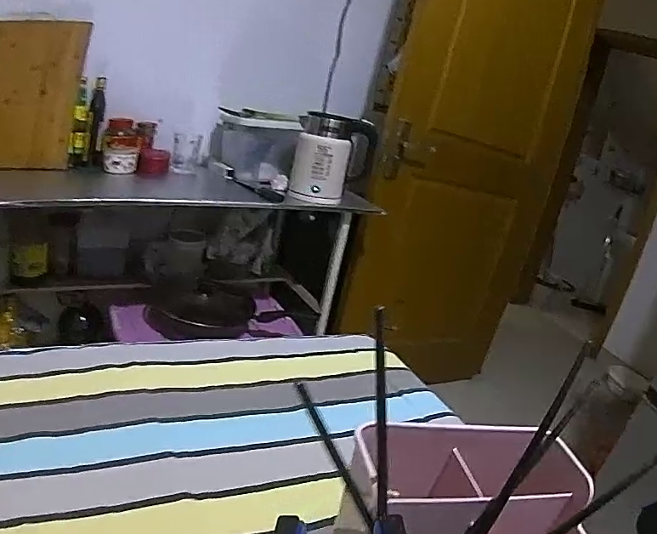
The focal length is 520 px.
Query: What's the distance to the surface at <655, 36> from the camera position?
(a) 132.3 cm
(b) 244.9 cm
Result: (b)
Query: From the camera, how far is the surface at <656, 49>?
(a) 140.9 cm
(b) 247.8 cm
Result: (b)
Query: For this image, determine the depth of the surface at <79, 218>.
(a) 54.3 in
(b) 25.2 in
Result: (a)
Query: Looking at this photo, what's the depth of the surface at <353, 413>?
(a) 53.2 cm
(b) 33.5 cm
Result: (a)
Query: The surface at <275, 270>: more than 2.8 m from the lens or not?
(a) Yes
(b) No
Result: (b)
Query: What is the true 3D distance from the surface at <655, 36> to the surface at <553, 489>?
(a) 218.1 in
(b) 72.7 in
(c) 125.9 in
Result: (c)
